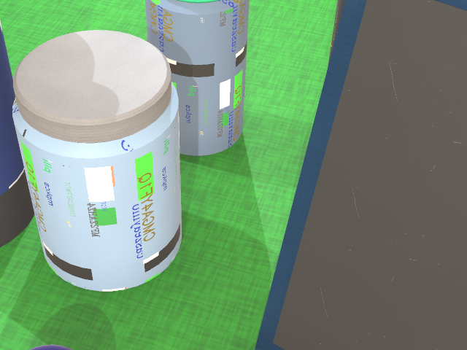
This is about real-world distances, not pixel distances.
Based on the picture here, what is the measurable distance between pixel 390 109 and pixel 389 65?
0.061 feet

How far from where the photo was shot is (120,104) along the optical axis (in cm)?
35.6

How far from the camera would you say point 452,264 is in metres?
0.320

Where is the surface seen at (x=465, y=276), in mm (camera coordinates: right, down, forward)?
(99, 43, 318)

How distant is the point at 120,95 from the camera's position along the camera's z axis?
0.361 metres

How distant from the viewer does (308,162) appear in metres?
0.339

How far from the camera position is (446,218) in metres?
0.313

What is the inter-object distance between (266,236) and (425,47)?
0.210m

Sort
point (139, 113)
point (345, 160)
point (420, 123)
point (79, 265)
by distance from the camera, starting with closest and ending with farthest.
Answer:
point (420, 123) < point (345, 160) < point (139, 113) < point (79, 265)

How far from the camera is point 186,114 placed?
0.491 m

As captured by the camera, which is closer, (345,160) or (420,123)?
(420,123)

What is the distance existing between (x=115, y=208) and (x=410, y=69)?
0.552 ft

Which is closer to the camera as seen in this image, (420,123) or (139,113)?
(420,123)

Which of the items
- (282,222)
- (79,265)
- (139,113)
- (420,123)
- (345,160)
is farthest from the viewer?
(282,222)

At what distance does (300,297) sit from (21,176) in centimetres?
18.9

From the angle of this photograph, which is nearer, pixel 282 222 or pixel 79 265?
pixel 79 265

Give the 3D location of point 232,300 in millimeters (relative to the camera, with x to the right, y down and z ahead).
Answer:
(-1, 74, 436)

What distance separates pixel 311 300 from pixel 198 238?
0.396 feet

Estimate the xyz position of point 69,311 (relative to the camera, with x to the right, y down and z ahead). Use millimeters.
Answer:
(-94, 78, 427)

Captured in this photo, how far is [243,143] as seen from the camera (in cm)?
53.6

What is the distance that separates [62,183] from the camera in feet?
1.223

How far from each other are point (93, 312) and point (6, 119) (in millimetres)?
120

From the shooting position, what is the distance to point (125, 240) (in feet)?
1.326
